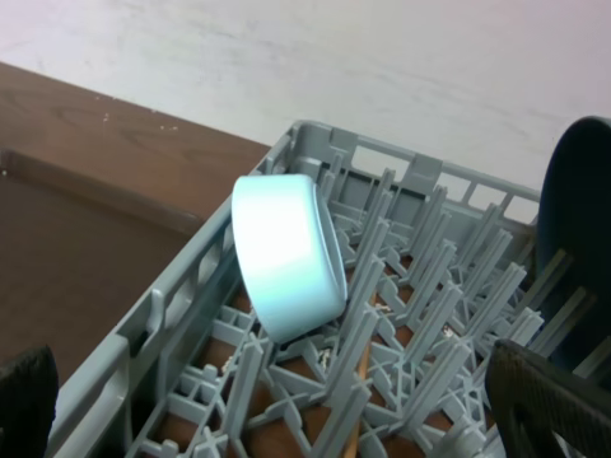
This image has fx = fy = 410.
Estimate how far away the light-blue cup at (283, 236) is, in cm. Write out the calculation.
Real size ≈ 10.1 cm
Opposite edges: (268, 175), (307, 331)
Apparent size = √((307 - 268)² + (331 - 175)²) = 161 px
Distance from the camera = focal length · real size / apparent size = 410 · 10.1 / 161 = 25.7 cm
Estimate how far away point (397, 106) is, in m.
0.557
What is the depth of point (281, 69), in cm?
57.4
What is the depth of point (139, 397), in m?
0.214
